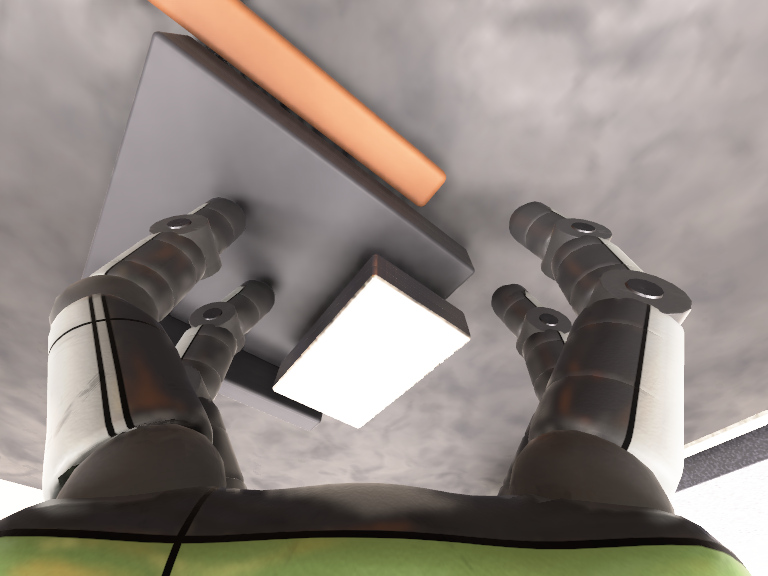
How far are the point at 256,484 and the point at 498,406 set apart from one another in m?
0.231

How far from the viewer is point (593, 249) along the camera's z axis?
0.089 m

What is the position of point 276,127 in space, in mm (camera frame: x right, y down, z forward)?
(-37, -55, 113)

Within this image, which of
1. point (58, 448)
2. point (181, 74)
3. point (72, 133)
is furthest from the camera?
point (72, 133)

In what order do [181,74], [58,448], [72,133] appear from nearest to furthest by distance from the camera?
[58,448], [181,74], [72,133]

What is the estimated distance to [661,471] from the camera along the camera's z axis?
0.042m

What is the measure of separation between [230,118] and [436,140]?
78 millimetres

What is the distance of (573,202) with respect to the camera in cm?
14.9

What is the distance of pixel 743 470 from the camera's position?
573 millimetres

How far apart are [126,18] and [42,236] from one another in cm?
11.5

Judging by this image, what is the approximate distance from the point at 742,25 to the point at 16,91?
26.7 cm

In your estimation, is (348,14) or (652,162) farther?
(652,162)

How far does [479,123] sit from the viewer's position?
0.431 feet

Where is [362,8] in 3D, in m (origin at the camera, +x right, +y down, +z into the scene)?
(-0.007, -0.095, 0.112)

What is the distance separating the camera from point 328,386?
0.148 m

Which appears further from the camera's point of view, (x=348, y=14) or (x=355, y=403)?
(x=355, y=403)

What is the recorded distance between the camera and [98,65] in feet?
0.400

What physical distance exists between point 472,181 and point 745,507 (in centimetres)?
97.6

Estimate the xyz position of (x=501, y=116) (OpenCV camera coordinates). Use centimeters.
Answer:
(4.7, -6.8, 13.0)

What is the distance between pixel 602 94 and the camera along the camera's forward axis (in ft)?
0.412

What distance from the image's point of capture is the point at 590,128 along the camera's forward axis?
132 millimetres

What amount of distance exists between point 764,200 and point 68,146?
1.000 ft
